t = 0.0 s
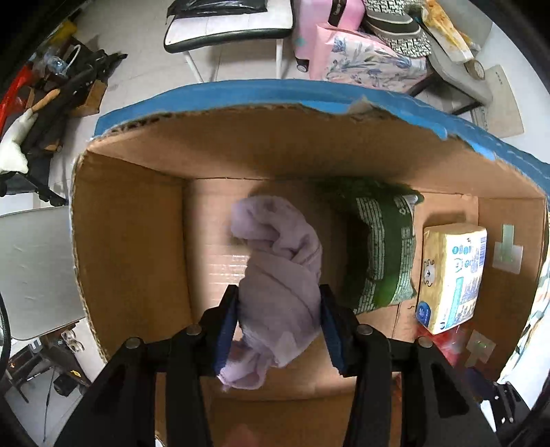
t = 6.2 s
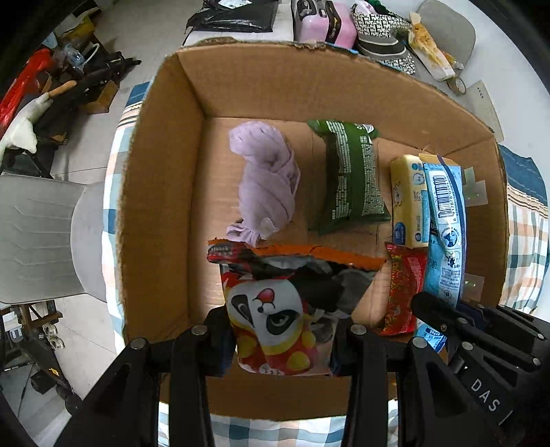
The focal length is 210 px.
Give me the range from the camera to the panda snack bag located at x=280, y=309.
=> 7.6 cm
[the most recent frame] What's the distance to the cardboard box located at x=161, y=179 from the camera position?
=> 13.4 cm
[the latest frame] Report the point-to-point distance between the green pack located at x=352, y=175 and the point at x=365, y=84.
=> 8.2 cm
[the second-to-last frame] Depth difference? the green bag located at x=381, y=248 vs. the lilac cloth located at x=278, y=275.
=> 2.2 cm
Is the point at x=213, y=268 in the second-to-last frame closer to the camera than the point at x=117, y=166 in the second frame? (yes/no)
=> yes
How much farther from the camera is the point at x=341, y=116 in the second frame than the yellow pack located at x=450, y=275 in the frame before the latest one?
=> 6.0 cm
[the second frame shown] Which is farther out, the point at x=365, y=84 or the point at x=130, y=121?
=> the point at x=130, y=121
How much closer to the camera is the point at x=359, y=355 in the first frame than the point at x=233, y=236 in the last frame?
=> 10.8 cm
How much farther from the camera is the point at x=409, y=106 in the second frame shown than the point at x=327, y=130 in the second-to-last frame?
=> 7.8 cm
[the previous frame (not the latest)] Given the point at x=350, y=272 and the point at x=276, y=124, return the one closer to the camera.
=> the point at x=276, y=124
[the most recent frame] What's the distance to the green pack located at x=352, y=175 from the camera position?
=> 16.6 cm
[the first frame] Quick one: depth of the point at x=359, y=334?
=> 6.9 cm
